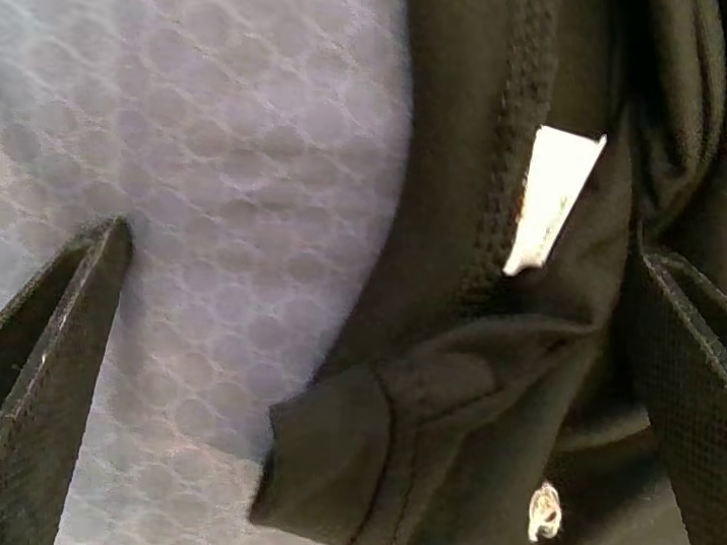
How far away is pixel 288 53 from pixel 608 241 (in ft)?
0.181

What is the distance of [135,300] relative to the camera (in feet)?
0.337

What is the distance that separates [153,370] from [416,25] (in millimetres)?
70

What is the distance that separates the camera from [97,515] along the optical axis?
0.364ft

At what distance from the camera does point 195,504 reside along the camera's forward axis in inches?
4.53

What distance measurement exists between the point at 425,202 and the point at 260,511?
60mm

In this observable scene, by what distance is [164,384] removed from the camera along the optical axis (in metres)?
0.107

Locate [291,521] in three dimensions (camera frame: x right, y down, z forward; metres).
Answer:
(-0.012, 0.040, 0.104)

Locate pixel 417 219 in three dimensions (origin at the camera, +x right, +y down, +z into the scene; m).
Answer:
(0.009, -0.009, 0.110)

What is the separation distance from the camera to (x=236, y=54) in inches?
3.85

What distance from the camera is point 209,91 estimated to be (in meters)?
0.098

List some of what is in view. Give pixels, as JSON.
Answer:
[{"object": "small white tag", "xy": [555, 197]}]

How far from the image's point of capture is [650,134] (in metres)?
0.099

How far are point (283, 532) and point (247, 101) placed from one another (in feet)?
0.255

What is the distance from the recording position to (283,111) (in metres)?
0.101
